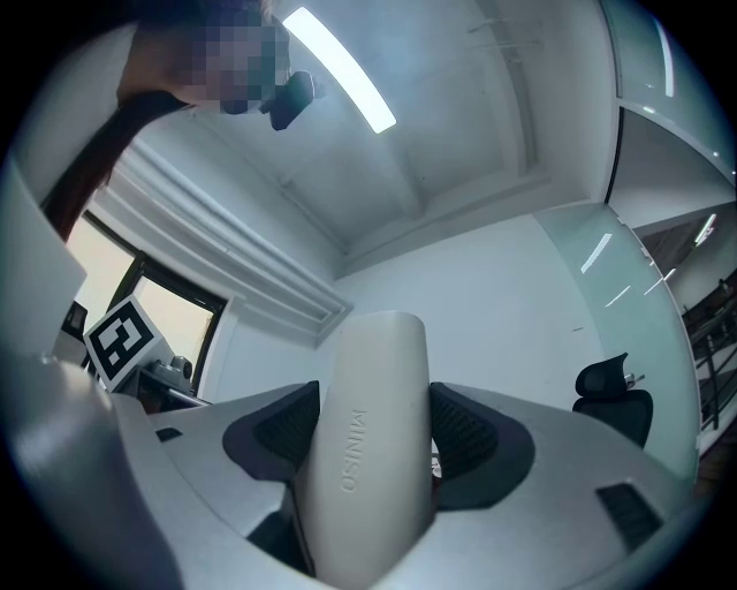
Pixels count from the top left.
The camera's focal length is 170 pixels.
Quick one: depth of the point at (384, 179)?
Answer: Depth: 218 centimeters.
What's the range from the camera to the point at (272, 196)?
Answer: 201 centimeters, roughly.
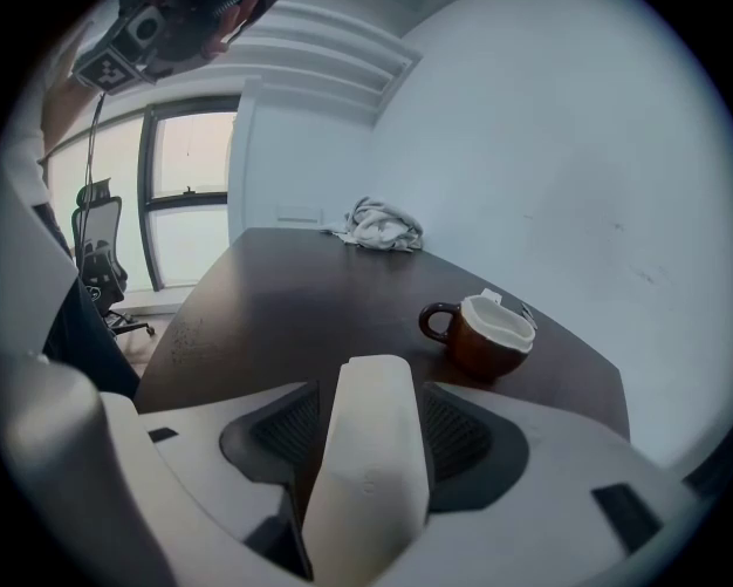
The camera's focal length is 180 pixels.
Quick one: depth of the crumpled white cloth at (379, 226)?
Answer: Depth: 66 centimeters.
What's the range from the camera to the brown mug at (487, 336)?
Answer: 16 centimeters, roughly.
